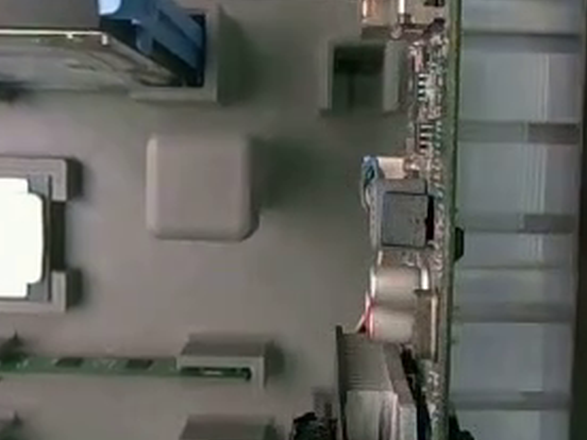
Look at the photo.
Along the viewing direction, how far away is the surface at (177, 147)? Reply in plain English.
From the viewpoint of this photo, the surface at (177, 147) is 22.2cm away.

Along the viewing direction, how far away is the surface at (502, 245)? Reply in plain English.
From the viewpoint of this photo, the surface at (502, 245) is 36.6cm away.

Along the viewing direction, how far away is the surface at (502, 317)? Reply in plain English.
From the viewpoint of this photo, the surface at (502, 317) is 36.8cm away.

